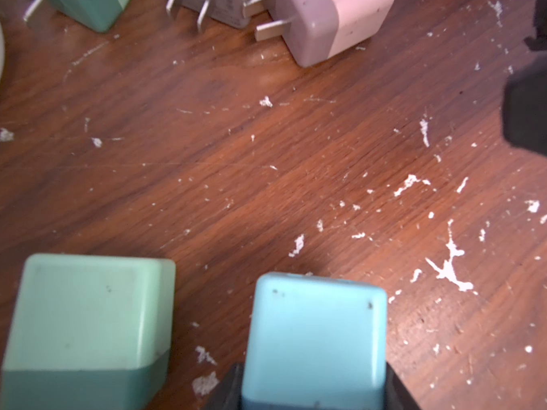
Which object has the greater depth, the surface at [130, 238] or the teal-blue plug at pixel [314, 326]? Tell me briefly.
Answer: The surface at [130, 238], it's more distant.
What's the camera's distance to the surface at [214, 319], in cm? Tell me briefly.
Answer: 11.5 cm from the camera.
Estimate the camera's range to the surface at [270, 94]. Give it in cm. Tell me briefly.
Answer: The camera is 13.0 cm from the surface at [270, 94].
